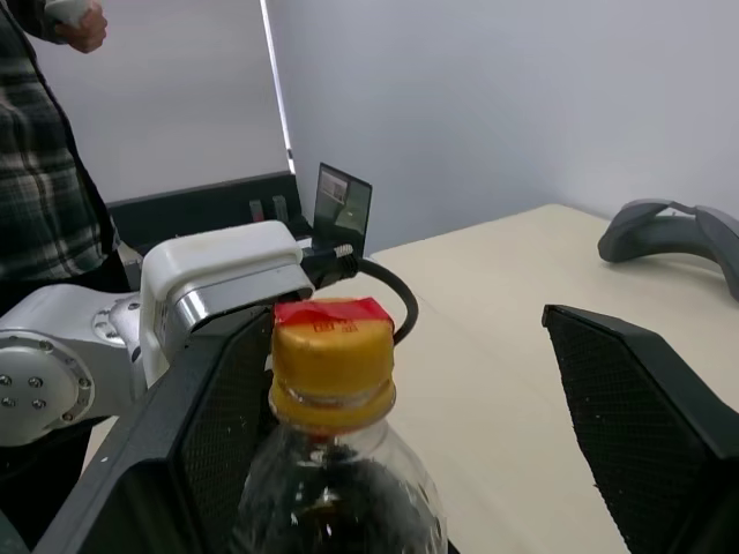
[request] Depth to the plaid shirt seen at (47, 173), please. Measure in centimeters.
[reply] I'd say 70.1 cm.
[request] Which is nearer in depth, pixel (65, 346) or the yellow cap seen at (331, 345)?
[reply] The yellow cap seen at (331, 345) is nearer.
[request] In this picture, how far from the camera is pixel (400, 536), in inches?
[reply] Roughly 4.3 in.
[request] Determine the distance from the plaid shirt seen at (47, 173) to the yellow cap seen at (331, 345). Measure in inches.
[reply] About 31.1 in apart.
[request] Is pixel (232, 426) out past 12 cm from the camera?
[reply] No.
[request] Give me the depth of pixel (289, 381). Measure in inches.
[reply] It's about 3.9 in away.
